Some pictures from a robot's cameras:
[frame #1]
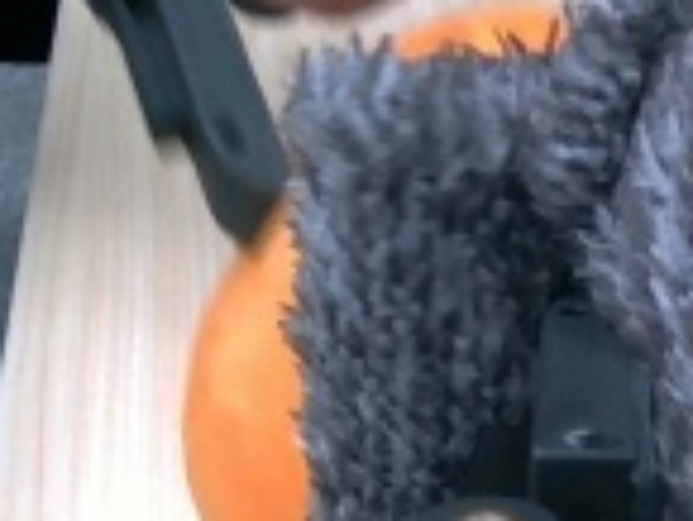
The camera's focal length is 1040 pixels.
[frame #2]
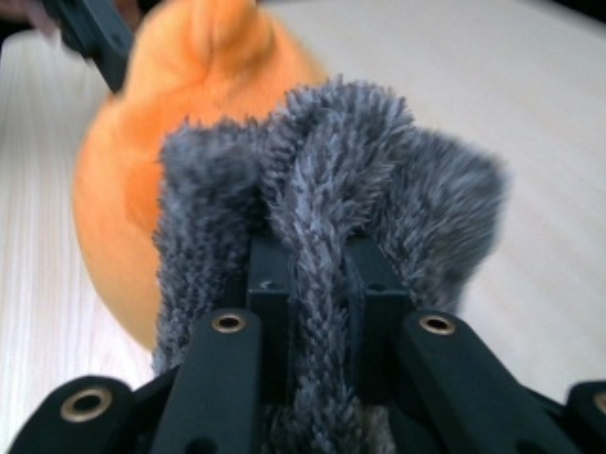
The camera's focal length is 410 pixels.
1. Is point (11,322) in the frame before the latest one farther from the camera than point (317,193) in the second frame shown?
yes
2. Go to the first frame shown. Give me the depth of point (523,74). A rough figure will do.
about 90 millimetres
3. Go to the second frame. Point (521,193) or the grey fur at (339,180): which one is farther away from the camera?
point (521,193)
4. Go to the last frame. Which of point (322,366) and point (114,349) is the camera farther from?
point (114,349)
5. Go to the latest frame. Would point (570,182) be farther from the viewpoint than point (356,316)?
yes
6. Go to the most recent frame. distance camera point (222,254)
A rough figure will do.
about 88 millimetres
